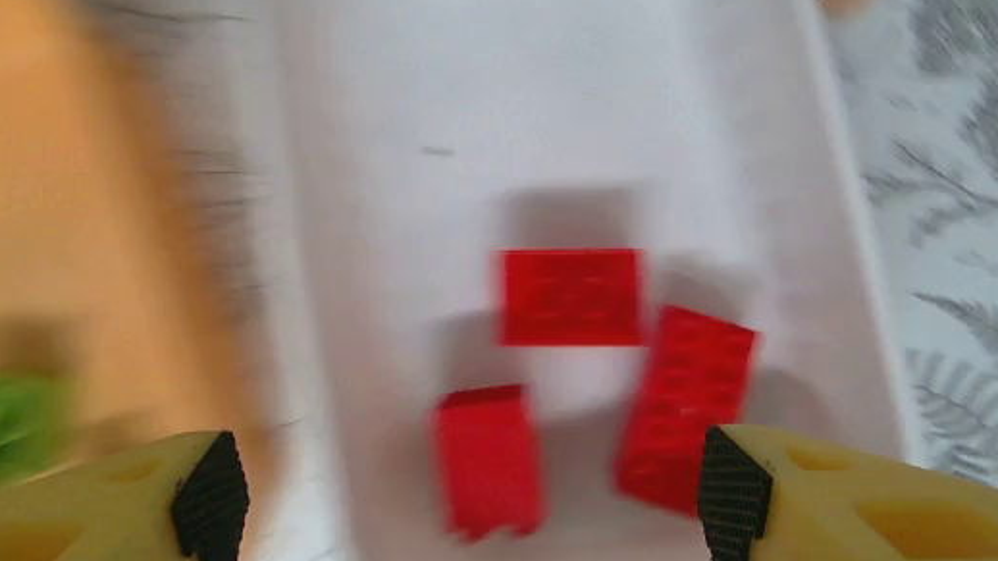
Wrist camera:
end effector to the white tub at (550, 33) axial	21.1 centimetres
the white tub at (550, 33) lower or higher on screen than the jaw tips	higher
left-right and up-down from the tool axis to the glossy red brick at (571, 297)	3.5 centimetres to the right, 7.0 centimetres down
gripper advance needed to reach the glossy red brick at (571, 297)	13.9 centimetres
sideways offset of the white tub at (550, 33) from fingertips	3.3 centimetres to the right
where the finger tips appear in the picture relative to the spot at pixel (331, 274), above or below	below
